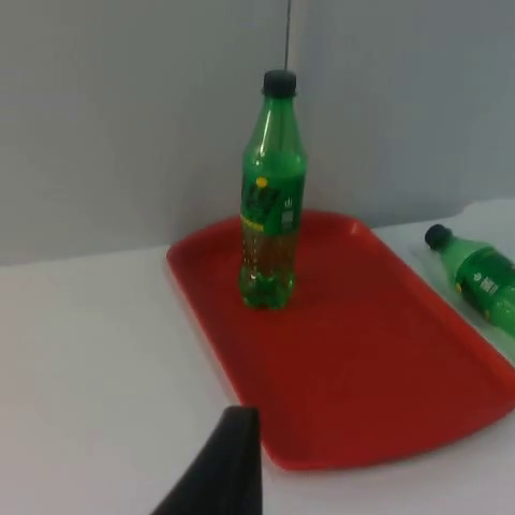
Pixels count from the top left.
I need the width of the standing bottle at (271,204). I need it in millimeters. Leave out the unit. 56
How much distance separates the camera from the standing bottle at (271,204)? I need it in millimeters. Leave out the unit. 600
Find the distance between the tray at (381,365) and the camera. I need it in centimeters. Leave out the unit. 62.0
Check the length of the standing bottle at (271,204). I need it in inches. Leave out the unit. 9.3
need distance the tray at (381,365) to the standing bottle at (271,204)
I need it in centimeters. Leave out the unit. 18.3
